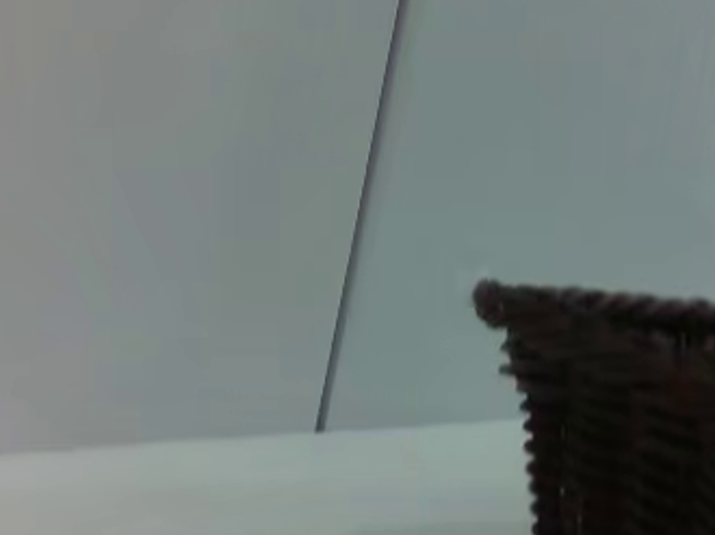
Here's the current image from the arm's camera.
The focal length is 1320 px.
[request] the point at [434, 449] vs the point at [250, 488], which is further away
[reply] the point at [434, 449]
[request] Compute the depth of the point at [63, 401] in camera coordinates. Say it as you would aloud.
[reply] fifty-one centimetres
[request] What is the distance between the camera and the point at [345, 187]? Say it as you would aloud.
[reply] fifty-five centimetres
[request] Tell me the distance from the viewpoint to the point at [367, 122]. Say it as you would aloud.
[reply] fifty-five centimetres
[request] Not the pixel distance, the real one: how far is the point at [367, 122] from the point at [345, 187]? Say it as you would aloud.
[reply] three centimetres
[request] I want to know how far the point at [126, 202] is from the camera. Say it as you would aloud.
[reply] forty-nine centimetres
[request] From where this photo was taken, how far away is the point at [326, 1]? Say it as you would aloud.
[reply] fifty-two centimetres
